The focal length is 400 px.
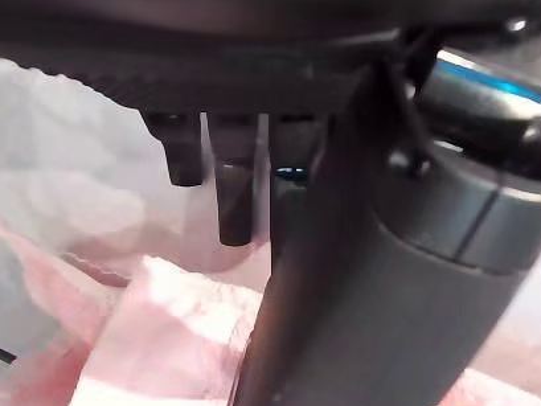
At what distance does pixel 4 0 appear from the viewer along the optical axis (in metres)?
0.049

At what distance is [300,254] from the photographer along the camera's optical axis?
63mm

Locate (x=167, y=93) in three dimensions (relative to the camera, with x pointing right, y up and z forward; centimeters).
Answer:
(-1.6, 1.7, 6.5)

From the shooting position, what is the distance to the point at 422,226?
4.4 centimetres

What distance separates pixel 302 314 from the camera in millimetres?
63

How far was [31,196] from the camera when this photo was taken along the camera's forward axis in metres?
0.249

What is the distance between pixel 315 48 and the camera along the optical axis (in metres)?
0.050

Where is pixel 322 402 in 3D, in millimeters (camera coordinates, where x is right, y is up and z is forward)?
(9, -35, 67)

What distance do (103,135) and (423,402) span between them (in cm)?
18.8

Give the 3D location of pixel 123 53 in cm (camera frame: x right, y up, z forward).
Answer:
(-1.9, 1.9, 5.3)

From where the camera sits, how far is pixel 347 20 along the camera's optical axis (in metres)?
0.045

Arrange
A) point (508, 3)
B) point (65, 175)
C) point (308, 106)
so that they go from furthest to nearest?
point (65, 175)
point (308, 106)
point (508, 3)

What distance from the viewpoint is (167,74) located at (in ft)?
0.186

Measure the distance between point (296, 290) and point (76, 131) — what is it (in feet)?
0.614

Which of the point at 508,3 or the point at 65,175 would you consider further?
the point at 65,175

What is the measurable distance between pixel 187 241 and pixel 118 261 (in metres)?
0.056

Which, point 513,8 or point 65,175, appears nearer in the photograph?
point 513,8

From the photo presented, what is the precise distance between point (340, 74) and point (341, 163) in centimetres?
1.2

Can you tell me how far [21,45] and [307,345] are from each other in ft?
0.192

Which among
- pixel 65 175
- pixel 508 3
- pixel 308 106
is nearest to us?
pixel 508 3

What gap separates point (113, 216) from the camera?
0.213m

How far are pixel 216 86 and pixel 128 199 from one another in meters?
0.157

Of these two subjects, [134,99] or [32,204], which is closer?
[134,99]
